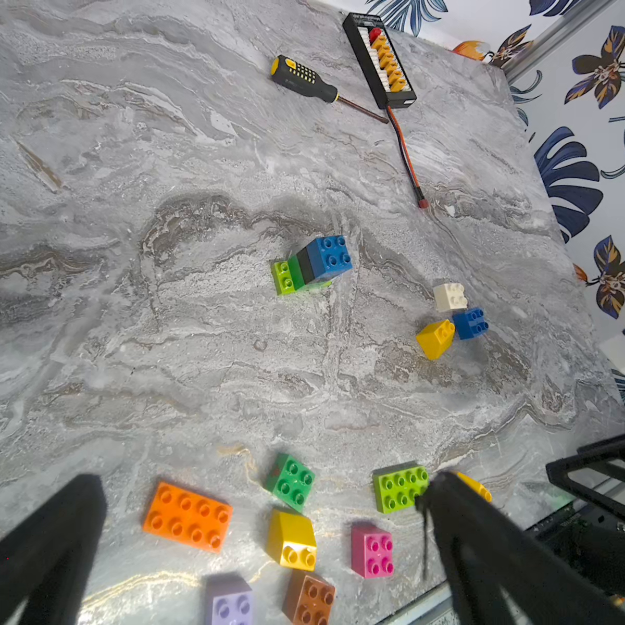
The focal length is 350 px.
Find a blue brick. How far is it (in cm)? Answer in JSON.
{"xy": [329, 257], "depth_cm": 31.8}
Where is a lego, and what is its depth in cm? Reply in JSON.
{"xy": [190, 519], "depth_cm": 27.0}
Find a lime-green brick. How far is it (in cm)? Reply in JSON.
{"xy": [402, 485], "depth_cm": 35.2}
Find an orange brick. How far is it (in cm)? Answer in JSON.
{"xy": [308, 602], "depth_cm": 28.3}
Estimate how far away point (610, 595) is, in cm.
39.4
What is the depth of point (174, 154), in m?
0.355
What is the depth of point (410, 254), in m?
0.460
